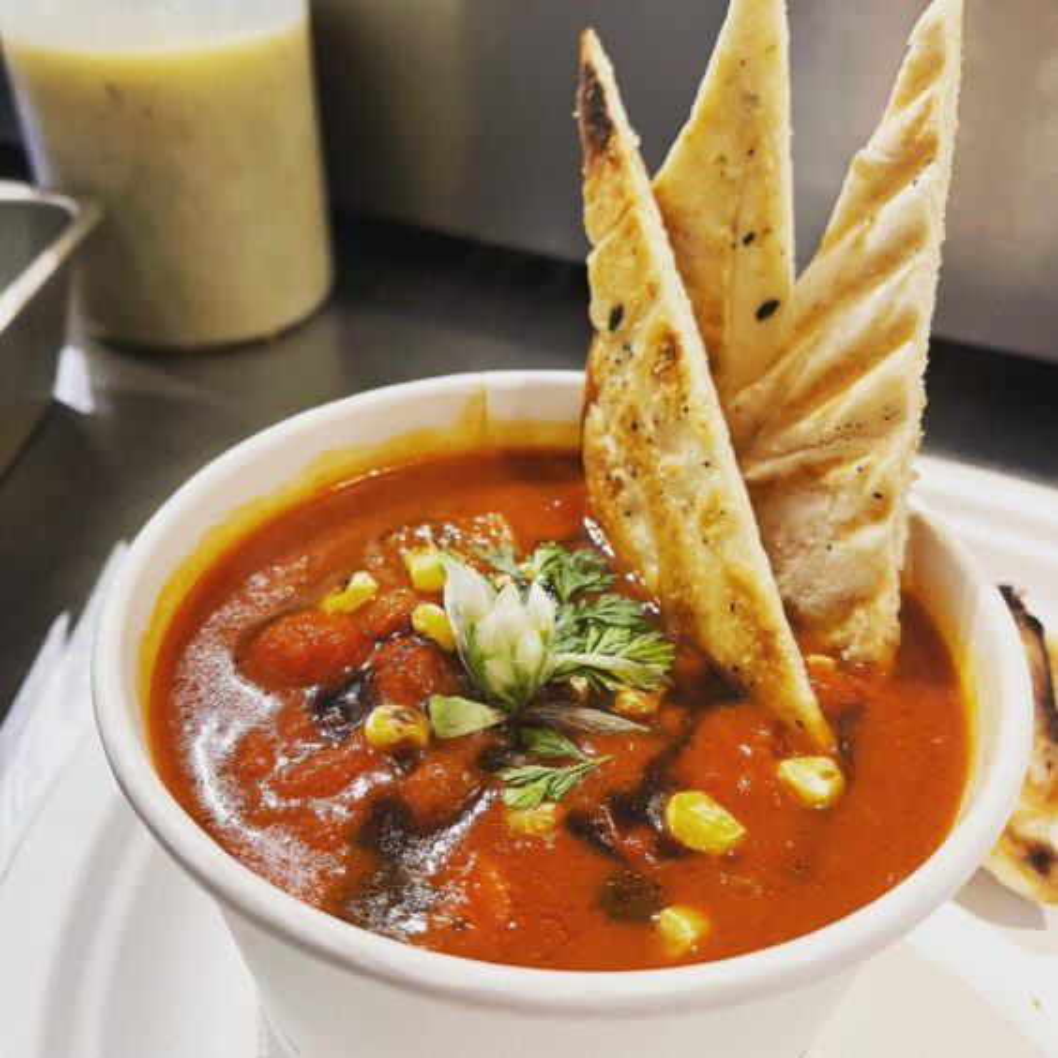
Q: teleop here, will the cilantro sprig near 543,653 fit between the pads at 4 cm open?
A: Yes.
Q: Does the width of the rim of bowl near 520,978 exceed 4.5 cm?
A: Yes.
